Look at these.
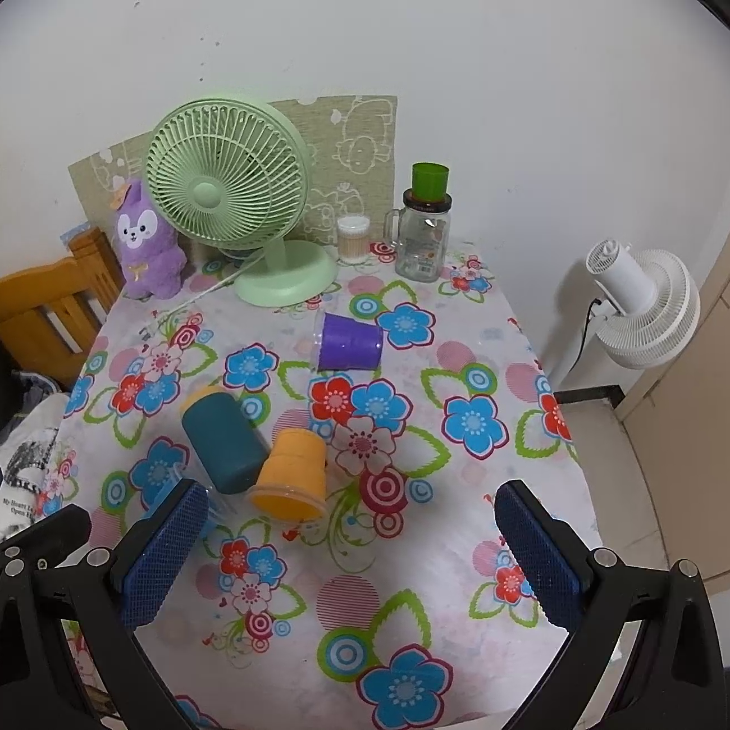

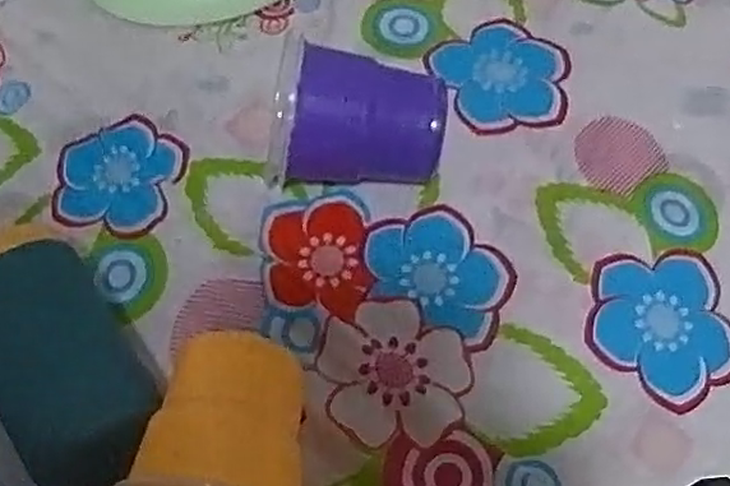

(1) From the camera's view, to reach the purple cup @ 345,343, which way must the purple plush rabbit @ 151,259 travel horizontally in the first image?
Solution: right
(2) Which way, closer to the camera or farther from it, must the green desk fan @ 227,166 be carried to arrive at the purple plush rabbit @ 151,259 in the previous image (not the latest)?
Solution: farther
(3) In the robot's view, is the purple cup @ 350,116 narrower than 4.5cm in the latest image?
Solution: no
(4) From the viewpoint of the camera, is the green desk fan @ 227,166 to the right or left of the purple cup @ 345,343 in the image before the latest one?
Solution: left
